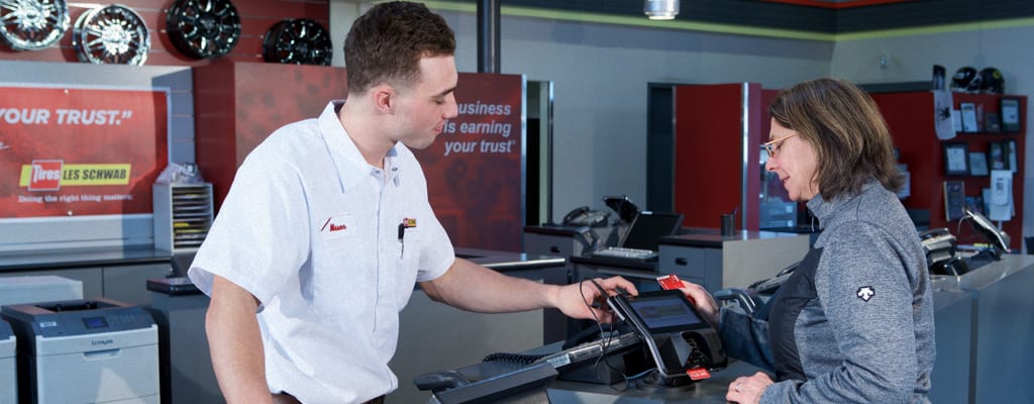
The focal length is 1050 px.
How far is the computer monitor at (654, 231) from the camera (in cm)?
619.9
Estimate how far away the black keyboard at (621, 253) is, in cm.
608.4
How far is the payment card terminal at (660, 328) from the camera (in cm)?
203.5
